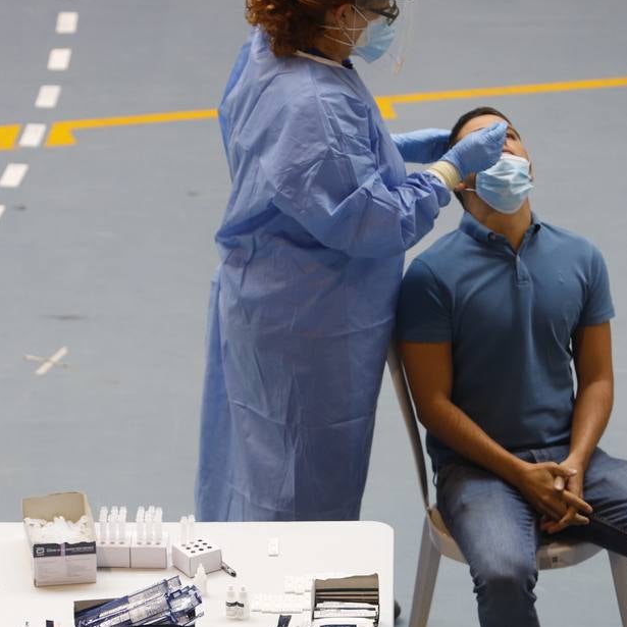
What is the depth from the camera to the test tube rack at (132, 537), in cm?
779.3
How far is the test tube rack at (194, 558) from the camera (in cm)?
772.3
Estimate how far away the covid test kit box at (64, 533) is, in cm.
761.7
